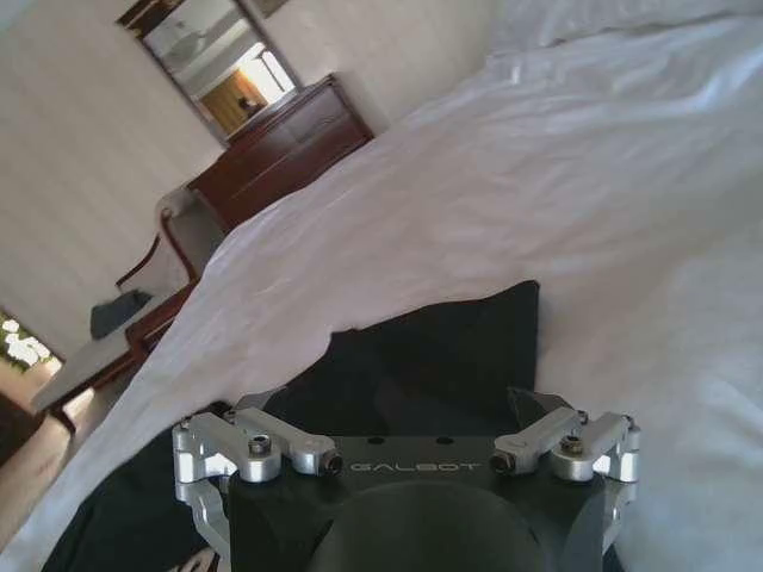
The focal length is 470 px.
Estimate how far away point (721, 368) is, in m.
0.213
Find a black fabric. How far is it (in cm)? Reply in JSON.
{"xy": [110, 315], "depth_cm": 340.7}
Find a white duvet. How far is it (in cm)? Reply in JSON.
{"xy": [591, 167], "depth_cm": 45.9}
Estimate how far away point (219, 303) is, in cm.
88.3
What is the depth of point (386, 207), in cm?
73.9
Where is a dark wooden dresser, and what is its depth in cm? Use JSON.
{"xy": [281, 151], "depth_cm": 286.0}
